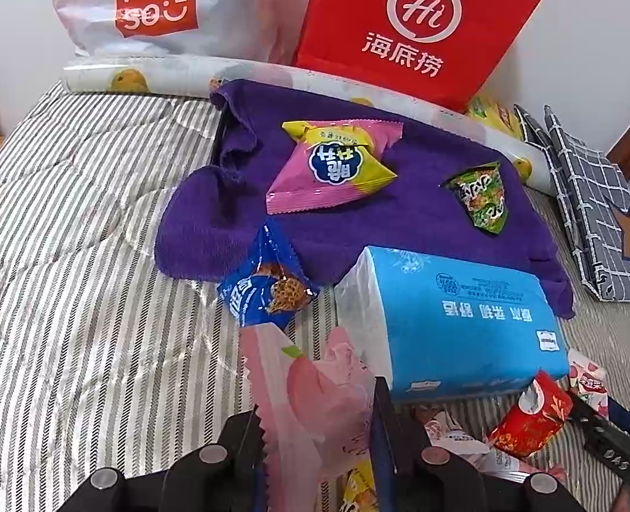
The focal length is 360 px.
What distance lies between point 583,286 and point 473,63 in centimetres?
31.3

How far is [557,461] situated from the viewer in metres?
0.213

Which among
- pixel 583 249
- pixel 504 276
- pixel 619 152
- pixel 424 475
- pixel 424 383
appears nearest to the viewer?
pixel 424 475

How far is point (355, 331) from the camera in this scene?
211 mm

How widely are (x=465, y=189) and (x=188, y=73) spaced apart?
0.305m

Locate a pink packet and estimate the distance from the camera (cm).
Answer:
[312,401], 10.5 cm

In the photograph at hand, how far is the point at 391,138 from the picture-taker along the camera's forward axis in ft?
0.983

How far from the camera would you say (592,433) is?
0.684ft

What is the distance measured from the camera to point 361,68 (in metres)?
0.390

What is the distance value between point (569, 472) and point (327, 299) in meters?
0.261

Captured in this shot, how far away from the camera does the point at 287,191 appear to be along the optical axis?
272 millimetres

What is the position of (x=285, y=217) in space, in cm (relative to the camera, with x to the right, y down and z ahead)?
(-2.3, -3.0, 27.6)

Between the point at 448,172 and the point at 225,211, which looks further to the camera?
the point at 448,172

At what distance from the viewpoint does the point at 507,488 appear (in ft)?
0.199

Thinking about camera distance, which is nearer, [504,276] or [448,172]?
[504,276]

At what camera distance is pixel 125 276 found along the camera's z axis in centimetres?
21.5

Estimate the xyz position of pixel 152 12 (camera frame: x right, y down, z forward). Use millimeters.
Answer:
(-165, -254, 281)

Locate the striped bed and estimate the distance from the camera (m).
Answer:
[24,307], 0.179 m

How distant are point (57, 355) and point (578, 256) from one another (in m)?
0.551

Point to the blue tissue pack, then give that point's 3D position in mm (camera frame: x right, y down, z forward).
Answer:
[464, 324], at (85, 38, 190)
